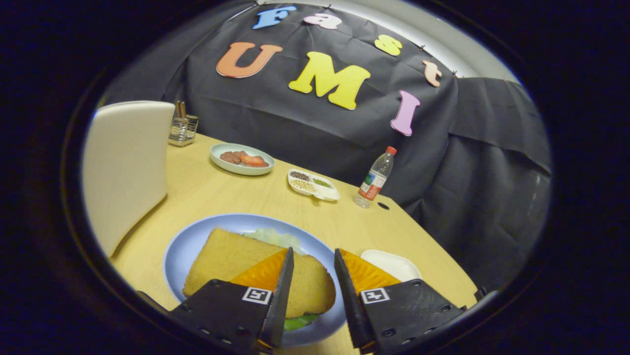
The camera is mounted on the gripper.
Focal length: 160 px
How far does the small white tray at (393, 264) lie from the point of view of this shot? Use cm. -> 23.3 centimeters
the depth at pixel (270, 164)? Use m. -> 0.491 meters
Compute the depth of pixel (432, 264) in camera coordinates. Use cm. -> 27.3 centimeters
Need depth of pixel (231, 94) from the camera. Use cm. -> 57.3 centimeters
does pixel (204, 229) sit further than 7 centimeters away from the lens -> Yes
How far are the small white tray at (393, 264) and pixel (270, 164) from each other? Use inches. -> 18.1 inches
